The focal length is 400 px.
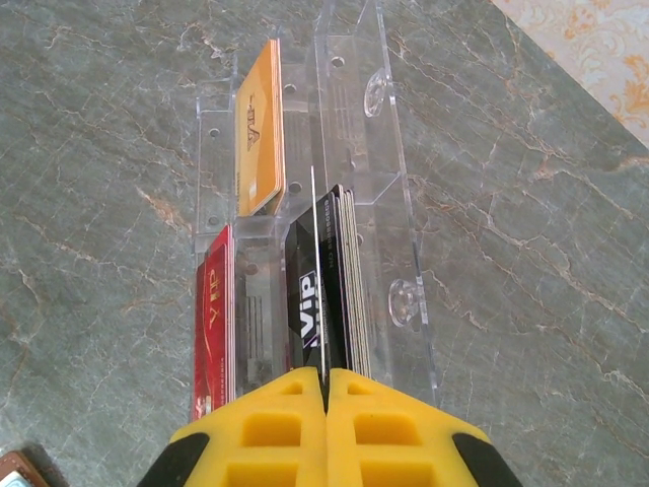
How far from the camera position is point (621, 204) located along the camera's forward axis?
0.916ft

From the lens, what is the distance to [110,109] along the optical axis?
0.261m

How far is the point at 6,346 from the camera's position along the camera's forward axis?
212 millimetres

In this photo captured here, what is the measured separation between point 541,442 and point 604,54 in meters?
0.270

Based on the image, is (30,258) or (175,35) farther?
(175,35)

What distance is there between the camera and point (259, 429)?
0.070 metres

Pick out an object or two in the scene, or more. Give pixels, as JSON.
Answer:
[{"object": "thin credit card", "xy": [316, 264]}, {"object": "clear acrylic stand", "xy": [360, 112]}, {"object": "black cards", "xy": [302, 304]}]

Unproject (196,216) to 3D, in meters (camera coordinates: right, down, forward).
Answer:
(-0.082, -0.015, 0.244)

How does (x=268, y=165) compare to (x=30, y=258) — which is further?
(x=30, y=258)

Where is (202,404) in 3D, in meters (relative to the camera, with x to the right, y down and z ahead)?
(-0.063, 0.082, 0.198)

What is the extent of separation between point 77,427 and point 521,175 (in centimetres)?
31.2

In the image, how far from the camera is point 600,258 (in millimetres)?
264

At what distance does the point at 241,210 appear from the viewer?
0.211m

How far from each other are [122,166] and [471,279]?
232 mm

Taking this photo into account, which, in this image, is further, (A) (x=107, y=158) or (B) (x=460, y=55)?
(B) (x=460, y=55)

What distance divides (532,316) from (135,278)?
24.3 cm

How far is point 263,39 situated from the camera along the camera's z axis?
291 mm

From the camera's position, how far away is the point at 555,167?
0.283 m
